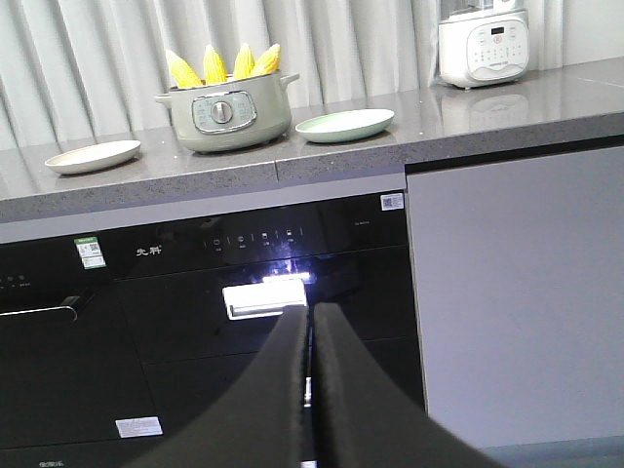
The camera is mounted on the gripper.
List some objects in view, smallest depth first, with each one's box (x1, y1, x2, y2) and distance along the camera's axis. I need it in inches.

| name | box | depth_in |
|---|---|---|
| gray slow cooker pot | [155, 71, 299, 152] | 36.8 |
| white plate | [295, 109, 395, 142] | 39.7 |
| yellow corn cob | [250, 44, 280, 76] | 40.1 |
| yellow corn cob | [166, 50, 203, 88] | 40.1 |
| yellow corn cob | [204, 45, 227, 85] | 42.3 |
| yellow corn cob | [233, 43, 254, 80] | 42.6 |
| white plate | [45, 140, 140, 175] | 43.9 |

